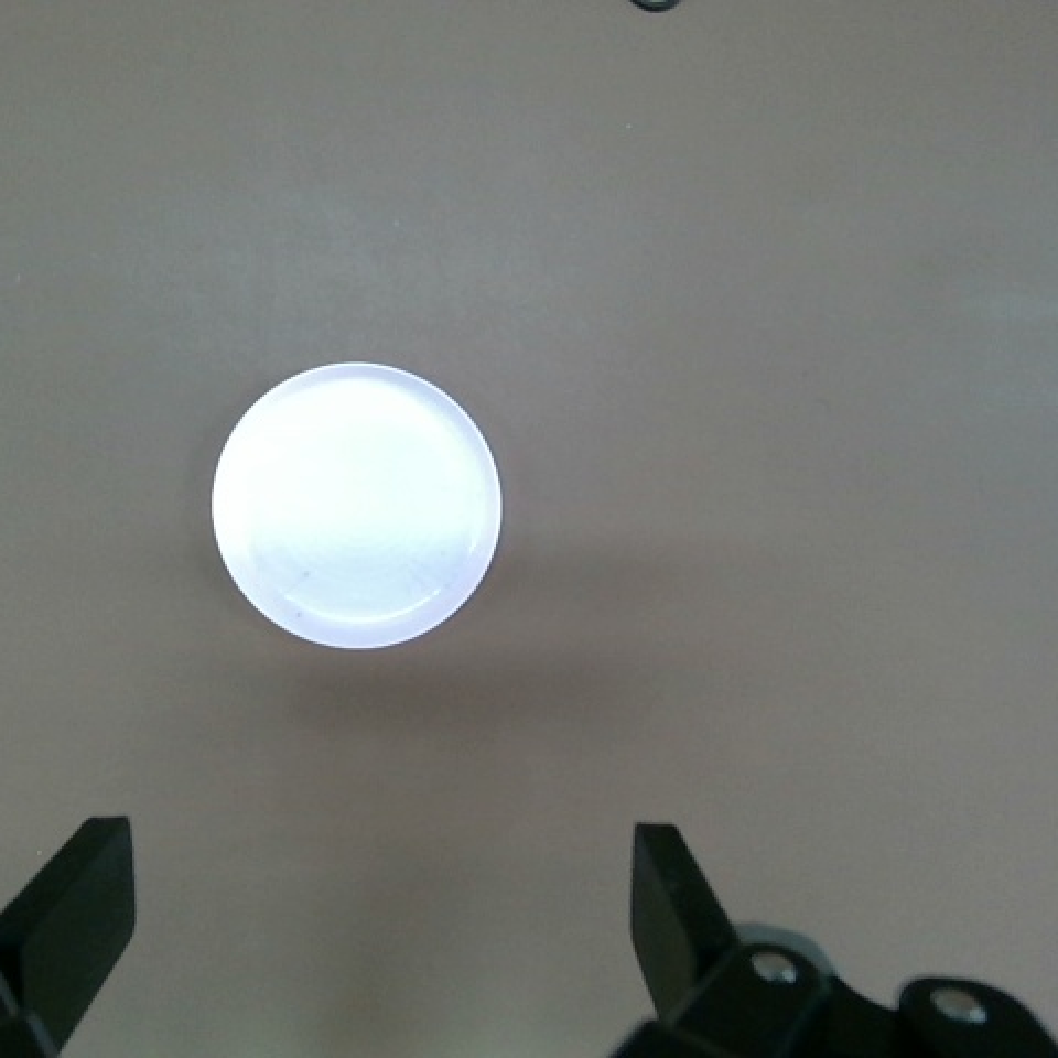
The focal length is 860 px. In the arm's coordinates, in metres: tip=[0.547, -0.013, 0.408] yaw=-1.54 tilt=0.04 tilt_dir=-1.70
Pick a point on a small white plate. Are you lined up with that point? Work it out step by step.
Small white plate: at (355, 503)
Going straight down, the gripper lands at: (398, 547)
Gap right in the picture ≈ -0.027 m
Gap up in the picture ≈ 0.030 m
Picture right, in the arm's axes = (cos(yaw), sin(yaw)) = (cos(-1.54), sin(-1.54)) = (0.031, -1.000)
Picture up, in the arm's axes = (-sin(yaw), cos(yaw)) = (1.000, 0.031)
Move = gap right × picture right + gap up × picture up = -0.027 × (0.031, -1.000) + 0.030 × (1.000, 0.031) = (0.029, 0.028) m
New position = tip + move = (0.547, -0.013) + (0.029, 0.028) = (0.576, 0.015) m
Length of the move = √(0.029² + 0.028²) = 0.040 m
Lined up (within 0.02 m)? 0.040 ≥ 0.02, so no
